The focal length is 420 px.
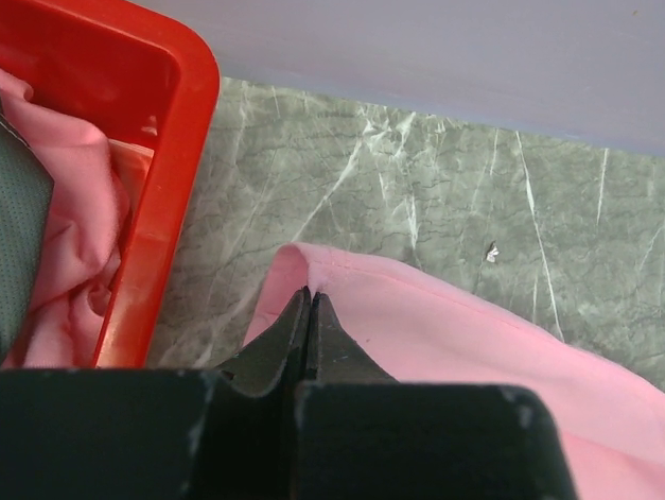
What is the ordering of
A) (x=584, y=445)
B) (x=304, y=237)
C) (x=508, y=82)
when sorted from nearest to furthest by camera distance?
(x=304, y=237)
(x=508, y=82)
(x=584, y=445)

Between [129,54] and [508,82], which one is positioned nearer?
[129,54]

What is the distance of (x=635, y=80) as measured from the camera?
0.248 metres

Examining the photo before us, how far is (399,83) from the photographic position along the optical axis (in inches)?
9.76

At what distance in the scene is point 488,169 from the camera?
11.06 inches

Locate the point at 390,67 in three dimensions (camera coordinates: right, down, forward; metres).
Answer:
(0.033, -0.103, 0.233)

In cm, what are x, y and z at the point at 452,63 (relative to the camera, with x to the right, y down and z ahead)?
(6.7, -10.4, 23.0)

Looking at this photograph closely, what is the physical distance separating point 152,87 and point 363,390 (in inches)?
6.28

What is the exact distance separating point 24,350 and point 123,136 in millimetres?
108

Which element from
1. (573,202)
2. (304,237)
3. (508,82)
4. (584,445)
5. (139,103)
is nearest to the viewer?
(139,103)

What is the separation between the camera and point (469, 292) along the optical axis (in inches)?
10.17

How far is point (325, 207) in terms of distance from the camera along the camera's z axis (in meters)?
0.234

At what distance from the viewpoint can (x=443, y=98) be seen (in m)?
0.264

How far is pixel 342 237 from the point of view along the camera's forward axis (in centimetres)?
23.5

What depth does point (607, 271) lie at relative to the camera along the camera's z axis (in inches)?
12.06

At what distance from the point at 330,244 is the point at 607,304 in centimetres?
21.7

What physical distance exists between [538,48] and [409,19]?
75 millimetres

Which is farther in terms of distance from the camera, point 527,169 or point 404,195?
point 527,169

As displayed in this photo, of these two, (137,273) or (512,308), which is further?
(512,308)

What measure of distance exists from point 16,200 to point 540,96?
283 millimetres

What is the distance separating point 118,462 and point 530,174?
31.5 cm

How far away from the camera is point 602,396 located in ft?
0.939

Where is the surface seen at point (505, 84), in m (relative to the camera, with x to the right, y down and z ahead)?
(0.105, -0.100, 0.251)
